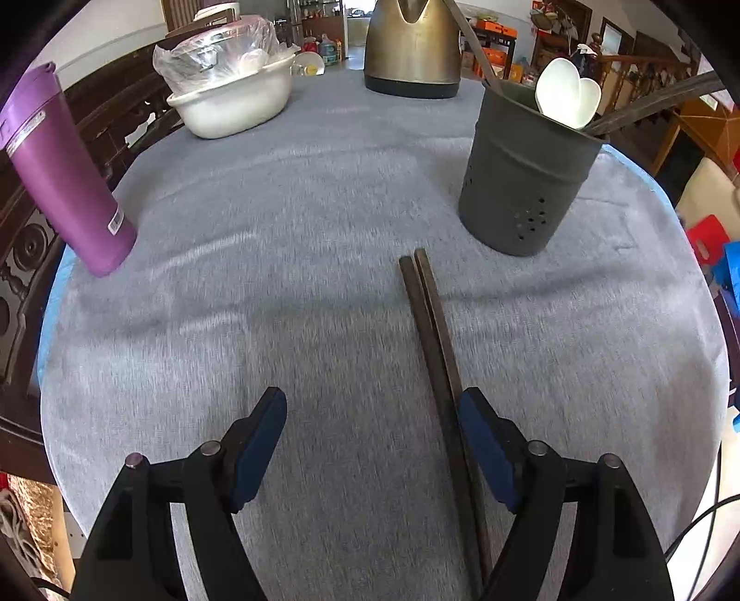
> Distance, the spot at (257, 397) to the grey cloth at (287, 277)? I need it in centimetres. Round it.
approximately 7 cm
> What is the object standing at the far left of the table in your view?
It is a purple bottle or tumbler.
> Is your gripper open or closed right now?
My gripper is open.
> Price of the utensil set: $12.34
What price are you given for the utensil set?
$12.34
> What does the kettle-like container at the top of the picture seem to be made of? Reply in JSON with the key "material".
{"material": "metal"}
